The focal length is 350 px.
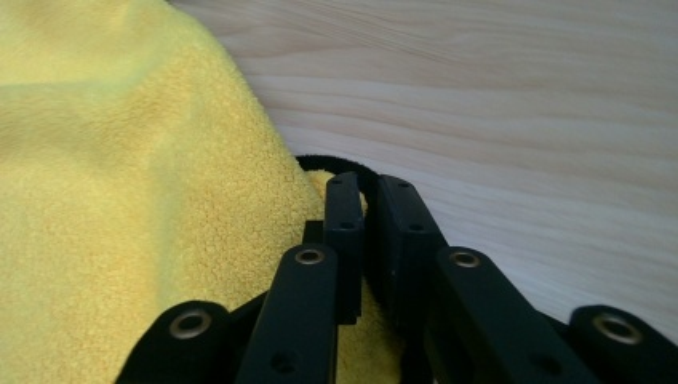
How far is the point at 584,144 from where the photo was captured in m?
0.134

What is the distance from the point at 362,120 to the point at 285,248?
71 mm

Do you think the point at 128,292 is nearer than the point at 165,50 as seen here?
Yes

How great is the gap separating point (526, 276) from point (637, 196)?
5.4 cm

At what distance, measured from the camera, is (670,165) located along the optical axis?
12.8 cm

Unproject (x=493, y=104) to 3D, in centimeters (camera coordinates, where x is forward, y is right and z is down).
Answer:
(14.5, 6.5, -3.6)

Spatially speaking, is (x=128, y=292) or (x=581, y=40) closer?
(x=128, y=292)

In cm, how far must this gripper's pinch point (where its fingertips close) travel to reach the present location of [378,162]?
2.9

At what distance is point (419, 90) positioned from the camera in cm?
15.1

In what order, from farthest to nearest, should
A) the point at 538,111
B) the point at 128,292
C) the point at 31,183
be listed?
the point at 538,111
the point at 31,183
the point at 128,292

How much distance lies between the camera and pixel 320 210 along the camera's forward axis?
101mm

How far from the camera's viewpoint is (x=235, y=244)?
0.095m

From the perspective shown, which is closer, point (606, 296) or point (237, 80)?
point (606, 296)

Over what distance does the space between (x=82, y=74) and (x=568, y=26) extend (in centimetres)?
23.0

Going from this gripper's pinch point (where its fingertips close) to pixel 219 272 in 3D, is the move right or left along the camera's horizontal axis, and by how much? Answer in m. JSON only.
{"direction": "left", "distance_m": 0.040}

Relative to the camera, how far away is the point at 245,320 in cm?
6.5

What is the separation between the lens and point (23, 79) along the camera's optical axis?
0.162m

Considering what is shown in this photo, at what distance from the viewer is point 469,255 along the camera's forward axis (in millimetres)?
72

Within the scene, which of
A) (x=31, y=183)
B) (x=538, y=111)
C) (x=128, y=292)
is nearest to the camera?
(x=128, y=292)

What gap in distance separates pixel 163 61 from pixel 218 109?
0.139 feet

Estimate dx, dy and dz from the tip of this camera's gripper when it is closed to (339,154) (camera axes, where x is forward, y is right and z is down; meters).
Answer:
(0.024, -0.008, -0.021)

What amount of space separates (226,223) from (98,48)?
0.132 meters

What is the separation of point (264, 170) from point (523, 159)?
9.7cm

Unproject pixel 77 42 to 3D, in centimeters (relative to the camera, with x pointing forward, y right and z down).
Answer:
(16.9, -12.8, -7.3)

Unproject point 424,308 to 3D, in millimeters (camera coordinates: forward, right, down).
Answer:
(78, 19, 26)

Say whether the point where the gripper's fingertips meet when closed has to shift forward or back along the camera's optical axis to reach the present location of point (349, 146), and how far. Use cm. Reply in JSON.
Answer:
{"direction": "forward", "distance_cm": 2.6}

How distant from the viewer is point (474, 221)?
12.1cm
